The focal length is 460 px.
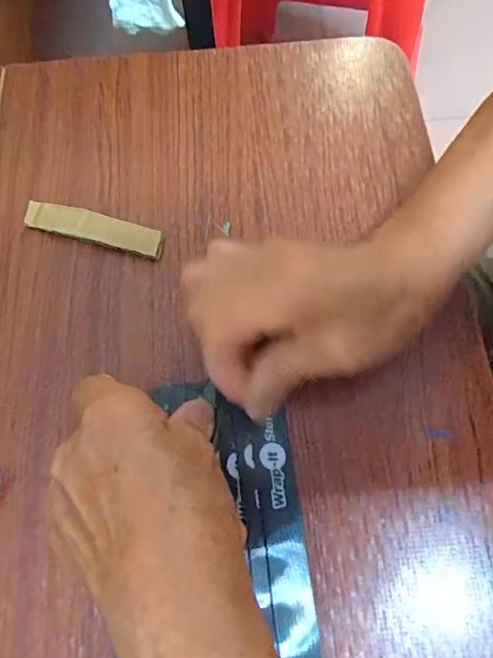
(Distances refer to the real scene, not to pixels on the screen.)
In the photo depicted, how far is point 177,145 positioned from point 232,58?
0.083 metres

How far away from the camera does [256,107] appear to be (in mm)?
317

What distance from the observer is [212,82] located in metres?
0.327

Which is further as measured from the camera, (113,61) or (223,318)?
(113,61)

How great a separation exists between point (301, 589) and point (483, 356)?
0.494 ft

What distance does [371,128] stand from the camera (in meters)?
0.301

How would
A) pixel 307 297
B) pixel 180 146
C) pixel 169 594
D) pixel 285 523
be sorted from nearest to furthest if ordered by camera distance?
pixel 169 594
pixel 307 297
pixel 285 523
pixel 180 146

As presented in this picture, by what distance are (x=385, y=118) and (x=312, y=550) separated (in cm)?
26.4

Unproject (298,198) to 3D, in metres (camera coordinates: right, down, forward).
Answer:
(0.033, -0.082, 0.289)

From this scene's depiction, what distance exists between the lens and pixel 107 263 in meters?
0.274

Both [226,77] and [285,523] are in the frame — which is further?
[226,77]

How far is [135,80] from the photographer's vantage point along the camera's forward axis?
0.322 metres

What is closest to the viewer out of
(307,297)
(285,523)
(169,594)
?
(169,594)

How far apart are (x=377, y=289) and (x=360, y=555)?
129mm

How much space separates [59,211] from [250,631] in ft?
0.808

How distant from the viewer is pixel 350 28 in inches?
41.77

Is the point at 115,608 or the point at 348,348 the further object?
the point at 348,348

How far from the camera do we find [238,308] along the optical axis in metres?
0.191

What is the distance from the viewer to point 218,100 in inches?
12.70

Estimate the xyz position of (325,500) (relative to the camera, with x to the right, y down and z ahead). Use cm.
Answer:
(3.9, 8.5, 22.8)

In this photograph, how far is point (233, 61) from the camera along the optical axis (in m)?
0.329

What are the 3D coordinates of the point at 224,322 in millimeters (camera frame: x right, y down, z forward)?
(-9, -3, 196)

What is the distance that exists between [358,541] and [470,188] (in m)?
0.178
